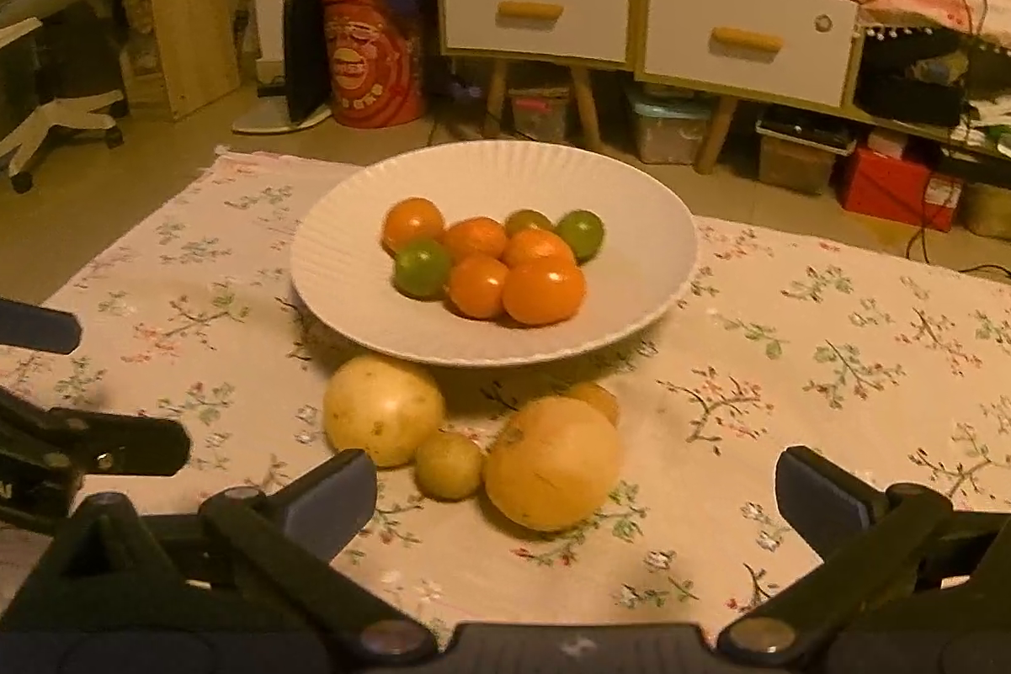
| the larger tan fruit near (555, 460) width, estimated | 4.5cm |
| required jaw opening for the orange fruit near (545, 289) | 3.9cm |
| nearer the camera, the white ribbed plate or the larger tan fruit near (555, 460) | the larger tan fruit |
